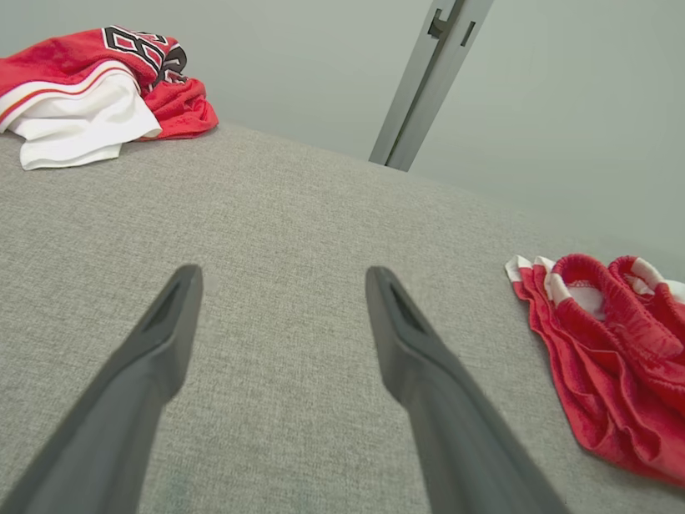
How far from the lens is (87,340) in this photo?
6.54 inches

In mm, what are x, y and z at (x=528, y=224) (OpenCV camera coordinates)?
(176, -31, 424)

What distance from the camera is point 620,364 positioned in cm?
24.4

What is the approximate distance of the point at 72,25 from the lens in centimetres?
56.6

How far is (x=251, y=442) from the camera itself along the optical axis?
0.164 meters

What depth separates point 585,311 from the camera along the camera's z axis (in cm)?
27.2

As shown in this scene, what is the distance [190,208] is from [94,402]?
215mm

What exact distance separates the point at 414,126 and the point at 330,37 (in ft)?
0.666

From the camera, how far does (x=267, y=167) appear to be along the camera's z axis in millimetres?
339

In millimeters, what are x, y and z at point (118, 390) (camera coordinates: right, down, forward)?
(-37, 23, 63)

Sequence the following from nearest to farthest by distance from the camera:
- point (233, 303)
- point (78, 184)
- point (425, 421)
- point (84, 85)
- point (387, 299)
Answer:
point (425, 421) → point (387, 299) → point (233, 303) → point (78, 184) → point (84, 85)

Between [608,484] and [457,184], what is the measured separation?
63.1 cm

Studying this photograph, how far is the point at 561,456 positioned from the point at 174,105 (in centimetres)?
36.2

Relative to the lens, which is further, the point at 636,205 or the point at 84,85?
the point at 636,205

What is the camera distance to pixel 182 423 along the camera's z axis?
0.158m

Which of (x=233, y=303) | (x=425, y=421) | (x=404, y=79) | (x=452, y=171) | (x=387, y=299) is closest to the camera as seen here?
(x=425, y=421)

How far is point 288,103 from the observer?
674 millimetres

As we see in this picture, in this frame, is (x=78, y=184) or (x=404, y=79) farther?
(x=404, y=79)

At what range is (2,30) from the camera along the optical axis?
555 millimetres

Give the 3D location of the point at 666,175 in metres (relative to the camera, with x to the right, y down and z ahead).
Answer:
(0.568, -0.144, 0.804)

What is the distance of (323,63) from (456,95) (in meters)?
0.222

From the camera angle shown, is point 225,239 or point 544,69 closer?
point 225,239

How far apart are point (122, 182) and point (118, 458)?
24.4 centimetres
